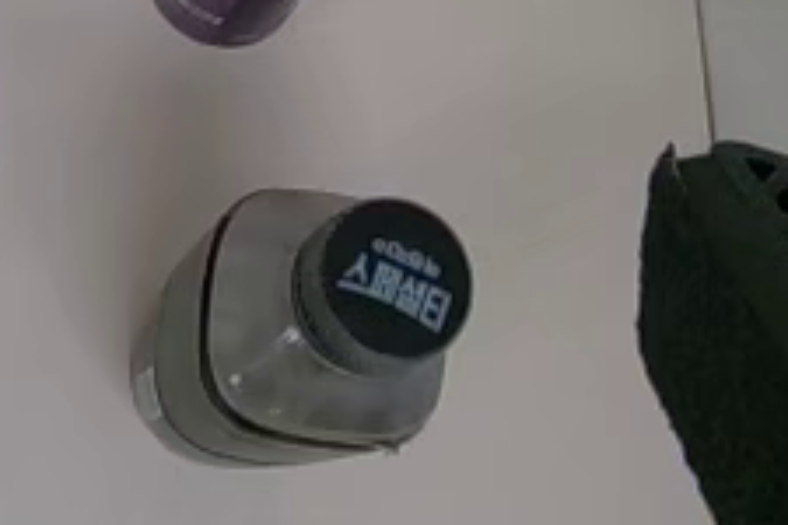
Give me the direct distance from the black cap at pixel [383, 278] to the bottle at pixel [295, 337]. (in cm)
2.9 cm or so.
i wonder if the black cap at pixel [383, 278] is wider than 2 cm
yep
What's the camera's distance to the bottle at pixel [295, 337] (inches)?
The depth is 13.1 in.
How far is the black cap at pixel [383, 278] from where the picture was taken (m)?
Roughly 0.318 m from the viewpoint.
